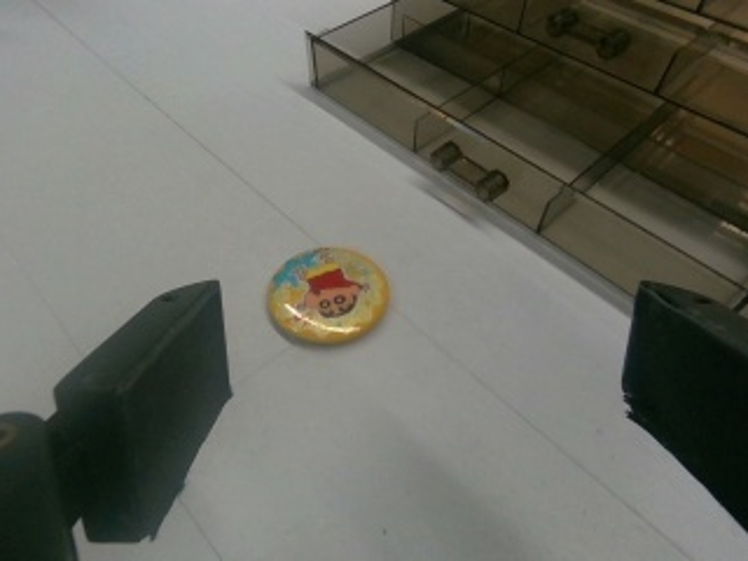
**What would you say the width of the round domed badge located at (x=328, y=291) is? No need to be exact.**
approximately 4 cm

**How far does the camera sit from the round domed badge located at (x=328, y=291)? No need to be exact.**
approximately 18 cm

